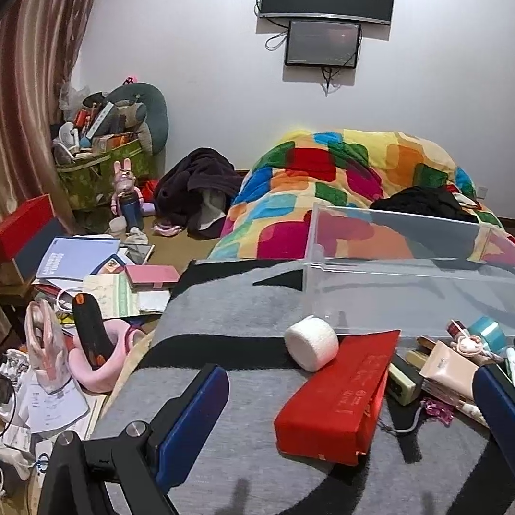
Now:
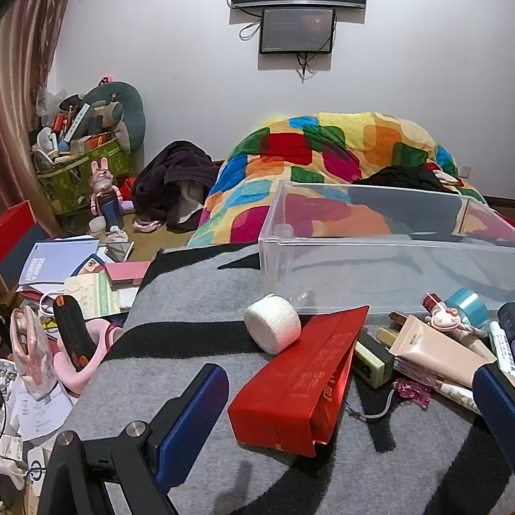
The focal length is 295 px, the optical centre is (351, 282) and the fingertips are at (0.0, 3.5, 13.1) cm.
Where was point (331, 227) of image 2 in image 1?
[355, 247]
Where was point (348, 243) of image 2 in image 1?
[378, 268]
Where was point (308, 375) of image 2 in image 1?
[350, 393]
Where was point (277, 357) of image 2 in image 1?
[316, 374]
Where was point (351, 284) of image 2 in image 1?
[378, 307]
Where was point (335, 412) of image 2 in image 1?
[372, 426]
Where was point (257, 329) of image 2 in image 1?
[297, 347]
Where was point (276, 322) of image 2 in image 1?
[318, 342]
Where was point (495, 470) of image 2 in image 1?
[506, 481]
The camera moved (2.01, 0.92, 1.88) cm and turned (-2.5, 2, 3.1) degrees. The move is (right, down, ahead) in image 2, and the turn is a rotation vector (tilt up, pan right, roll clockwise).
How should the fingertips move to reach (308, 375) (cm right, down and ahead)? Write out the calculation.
Same point in image 1: (350, 393)
Lens distortion: small
With the camera's turn undone = (350, 393) rotated by (2.5, -2, -3.1) degrees = (345, 379)
Disparity in x = 345 - 308 = 37 px
Pixels from centre = 345 - 351 = -6 px
Depth = (focal length · move right - pixels from centre · move ahead) / disparity = (295 · 2.01 - (-6) · 1.88) / 37 = (592.95 - (-11.28)) / 37 = 604.23 / 37 = 16.3 cm
Right of the camera ≈ -2.4 cm
Down from the camera ≈ 5.4 cm
Offset = (right, down, depth) - fingertips = (-2.4, 5.4, 16.3) - (0.0, 3.5, 13.1) = (-2.4, 1.9, 3.2) cm
Is that point where the fingertips would close? no
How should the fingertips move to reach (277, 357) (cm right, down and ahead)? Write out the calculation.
Same point in image 1: (316, 374)
Lens distortion: small
With the camera's turn undone = (316, 374) rotated by (2.5, -2, -3.1) degrees = (311, 362)
Disparity in x = 311 - 277 = 34 px
Pixels from centre = 311 - 351 = -40 px
Depth = (focal length · move right - pixels from centre · move ahead) / disparity = (295 · 2.01 - (-40) · 1.88) / 34 = (592.95 - (-75.2)) / 34 = 668.15 / 34 = 19.7 cm
Right of the camera ≈ -5.1 cm
Down from the camera ≈ 5.2 cm
Offset = (right, down, depth) - fingertips = (-5.1, 5.2, 19.7) - (0.0, 3.5, 13.1) = (-5.1, 1.7, 6.6) cm
Is that point where the fingertips would close? no
